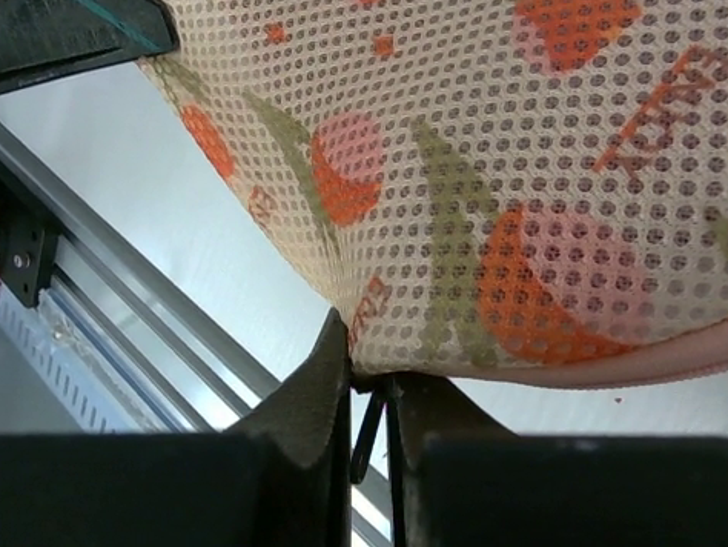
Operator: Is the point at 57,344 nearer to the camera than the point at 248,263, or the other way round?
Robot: point at 248,263
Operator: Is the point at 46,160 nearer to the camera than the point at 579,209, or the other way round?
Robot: point at 579,209
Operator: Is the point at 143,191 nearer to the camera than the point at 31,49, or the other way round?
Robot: point at 31,49
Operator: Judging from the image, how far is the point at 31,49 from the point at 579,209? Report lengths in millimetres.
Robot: 144
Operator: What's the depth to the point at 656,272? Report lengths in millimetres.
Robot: 90
